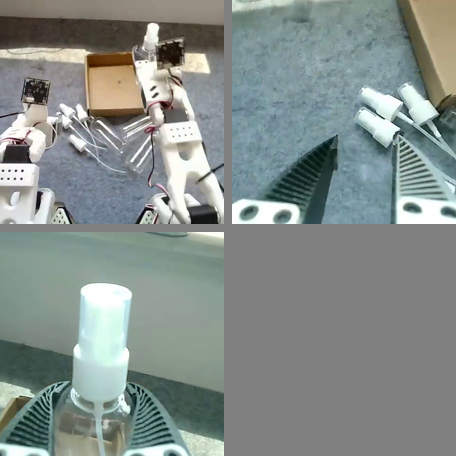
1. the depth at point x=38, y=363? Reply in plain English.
0.402 m or so.
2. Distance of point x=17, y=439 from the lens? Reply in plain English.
The camera is 0.078 m from point x=17, y=439.
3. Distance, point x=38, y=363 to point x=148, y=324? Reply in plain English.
It comes to 0.221 m.
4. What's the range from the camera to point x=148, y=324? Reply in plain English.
Depth: 0.375 m.
